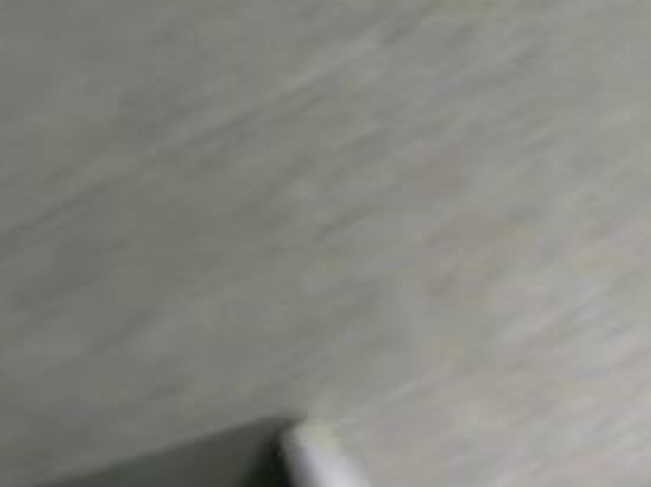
Tell me the distance between the camera and pixel (602, 31).
33.6 inches

Pixel (3, 329): more than 20 inches from the lens or not? Write 1 for yes and 0 for no.
1

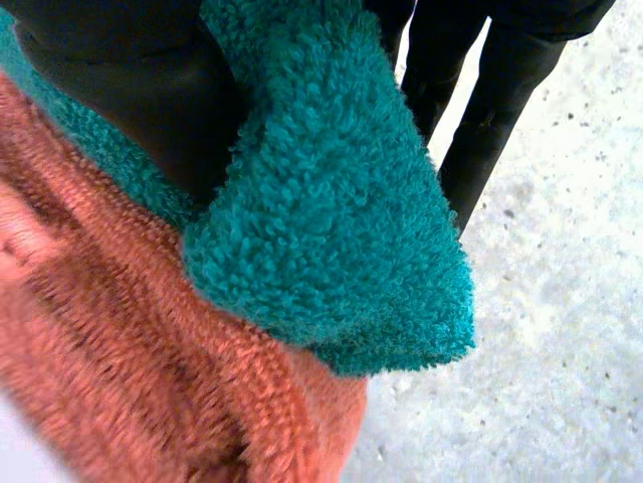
Tell me the distance between the camera and pixel (620, 362).
18.7 inches

Pixel (478, 233): more than 32 inches from the lens or not? Write 1 for yes and 0 for no.
0

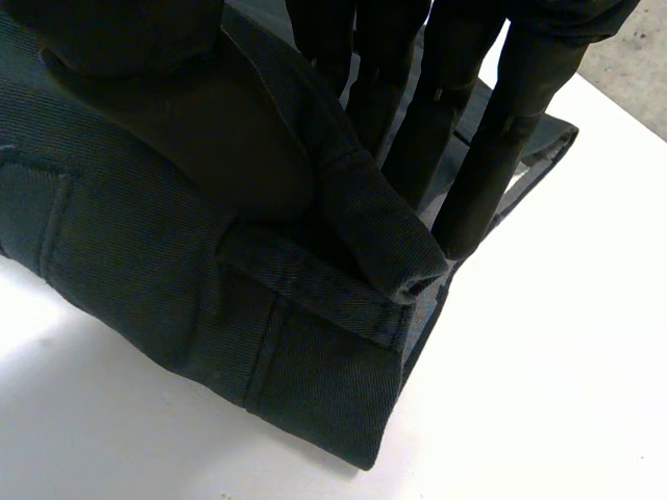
Tell me the distance between the camera and pixel (377, 349).
3.8 inches

Pixel (561, 375): more than 10 inches from the lens or not? Write 1 for yes and 0 for no.
0

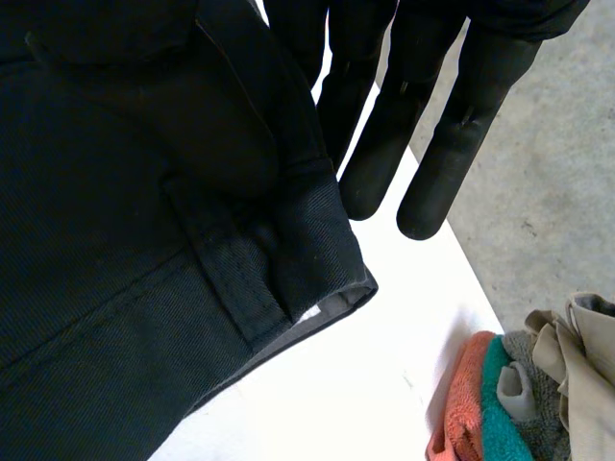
Tell me the distance between the camera and pixel (593, 351).
10.9 inches

Pixel (369, 248): more than 10 inches from the lens or not? Write 1 for yes and 0 for no.
1

